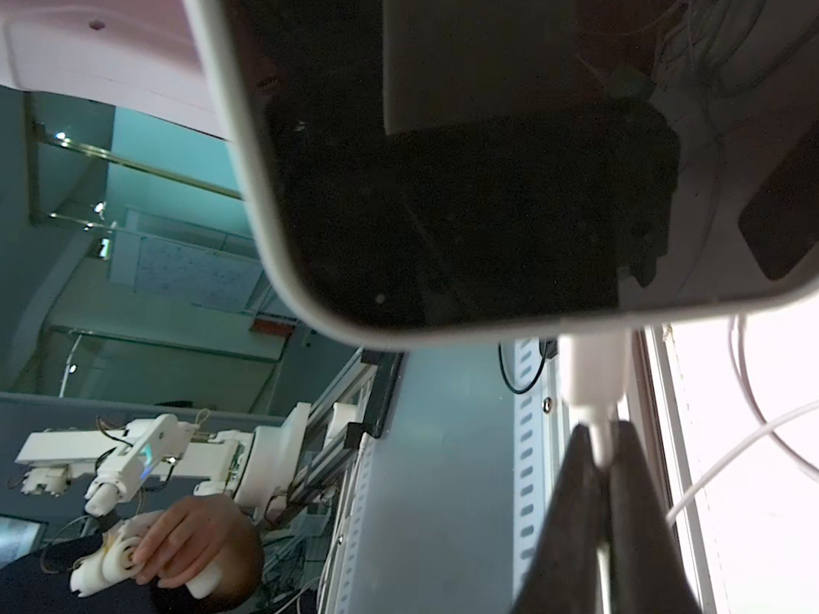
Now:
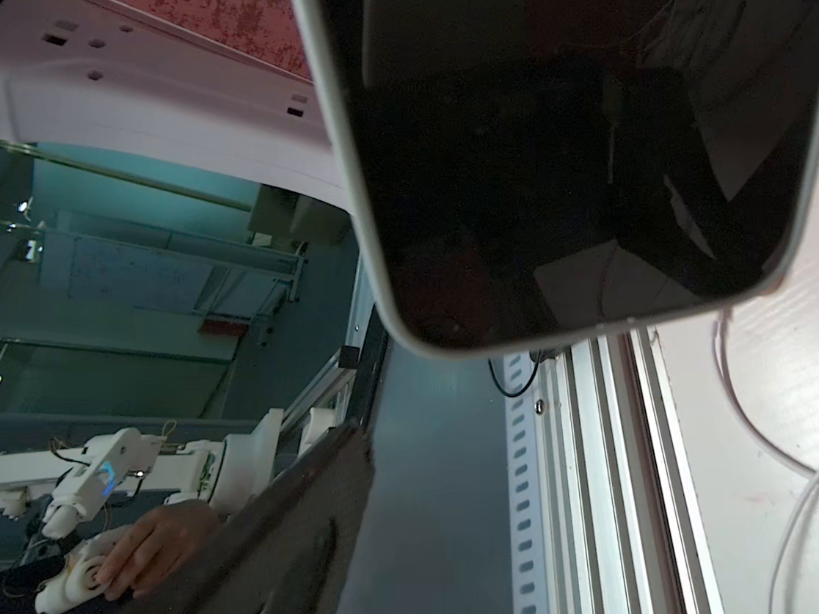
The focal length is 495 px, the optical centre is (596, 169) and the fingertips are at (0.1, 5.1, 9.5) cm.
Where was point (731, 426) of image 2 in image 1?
[750, 432]
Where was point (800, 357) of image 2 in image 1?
out of view
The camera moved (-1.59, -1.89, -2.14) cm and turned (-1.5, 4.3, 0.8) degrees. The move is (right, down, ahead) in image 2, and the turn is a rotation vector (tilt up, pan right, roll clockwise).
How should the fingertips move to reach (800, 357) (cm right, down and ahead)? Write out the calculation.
Same point in image 1: out of view, so can't triangulate
Estimated depth ≈ 23.8 cm
Right of the camera ≈ 9.8 cm
Down from the camera ≈ 8.5 cm
Offset = (right, down, depth) - fingertips = (9.8, 8.5, 23.8) - (0.1, 5.1, 9.5) = (9.7, 3.4, 14.3) cm
Is that point where the fingertips would close? no
